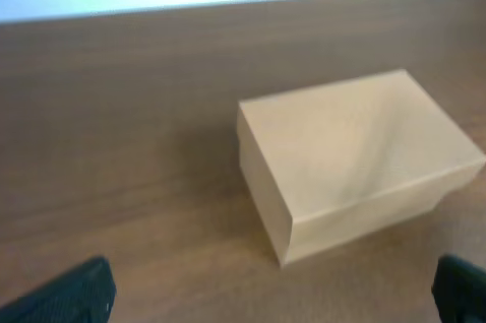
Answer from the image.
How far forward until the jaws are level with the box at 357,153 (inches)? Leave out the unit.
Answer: 7.4
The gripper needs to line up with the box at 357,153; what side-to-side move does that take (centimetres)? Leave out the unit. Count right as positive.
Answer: 6.9
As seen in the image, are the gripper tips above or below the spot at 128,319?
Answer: above
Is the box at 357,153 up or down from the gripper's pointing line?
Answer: down
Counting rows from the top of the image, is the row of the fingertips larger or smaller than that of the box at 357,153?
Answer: larger
